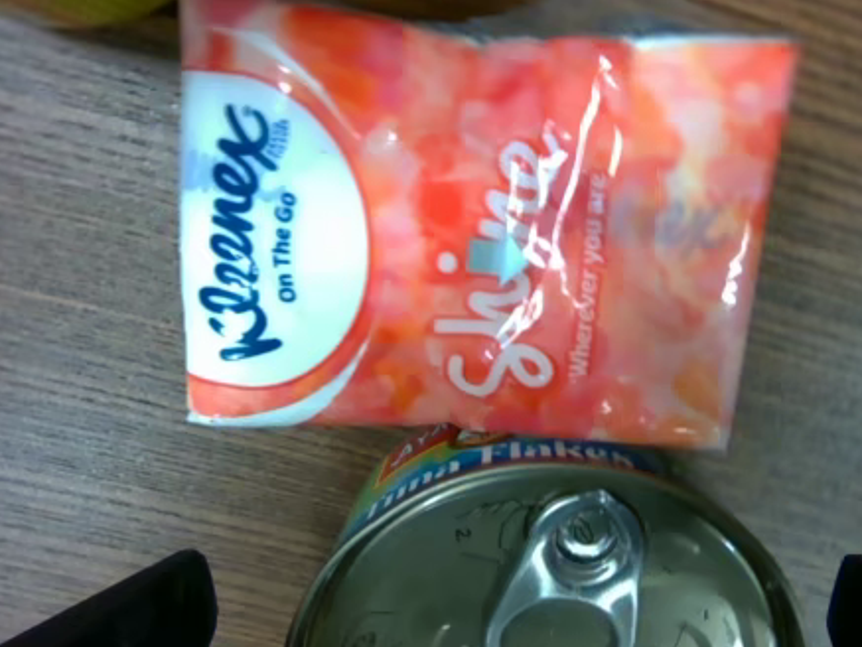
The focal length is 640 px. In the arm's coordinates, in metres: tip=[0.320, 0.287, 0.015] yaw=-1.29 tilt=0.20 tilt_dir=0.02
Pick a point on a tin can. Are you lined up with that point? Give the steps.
Tin can: pixel (559, 596)
Going straight down, the gripper lands at: (521, 584)
Offset right in the picture ≈ 0.005 m
Offset up in the picture ≈ 0.003 m
Picture right, in the arm's axes = (cos(yaw), sin(yaw)) = (cos(-1.29), sin(-1.29)) = (0.277, -0.961)
Picture up, in the arm's axes = (-sin(yaw), cos(yaw)) = (0.961, 0.277)
Move = offset right × picture right + offset up × picture up = 0.005 × (0.277, -0.961) + 0.003 × (0.961, 0.277) = (0.004, -0.004) m
Target = tip + move = (0.320, 0.287) + (0.004, -0.004) = (0.324, 0.283) m
Distance to move = √(0.004² + (-0.004)²) = 0.006 m
Lined up (within 0.02 m)? 0.006 < 0.02, so yes
